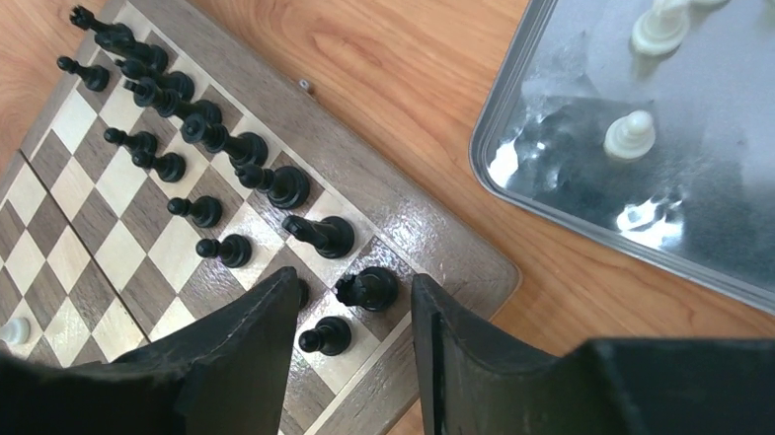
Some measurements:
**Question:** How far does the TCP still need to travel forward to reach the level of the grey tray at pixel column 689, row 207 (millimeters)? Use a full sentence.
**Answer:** Measured along the approach axis, the fingertips are short of the grey tray at pixel column 689, row 207 by 20 millimeters.

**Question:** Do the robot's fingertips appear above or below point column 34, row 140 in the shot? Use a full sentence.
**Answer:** The robot's fingertips appear below point column 34, row 140 in the shot.

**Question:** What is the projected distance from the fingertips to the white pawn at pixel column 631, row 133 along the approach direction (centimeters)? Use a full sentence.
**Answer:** The remaining forward travel before the fingers are even with the white pawn at pixel column 631, row 133 is 3.5 centimeters.

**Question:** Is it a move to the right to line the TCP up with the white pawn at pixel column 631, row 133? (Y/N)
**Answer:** Y

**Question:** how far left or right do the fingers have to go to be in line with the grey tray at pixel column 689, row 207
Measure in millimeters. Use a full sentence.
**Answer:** Centering the tool tip on the grey tray at pixel column 689, row 207 calls for a sideways translation of 120 millimeters to the right.

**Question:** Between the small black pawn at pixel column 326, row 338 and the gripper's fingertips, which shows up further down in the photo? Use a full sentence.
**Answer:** The small black pawn at pixel column 326, row 338 is further down in the photo.

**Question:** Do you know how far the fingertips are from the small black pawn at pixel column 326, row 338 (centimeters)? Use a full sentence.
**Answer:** Right now, the small black pawn at pixel column 326, row 338 is 3.1 centimeters from the gripper tips.

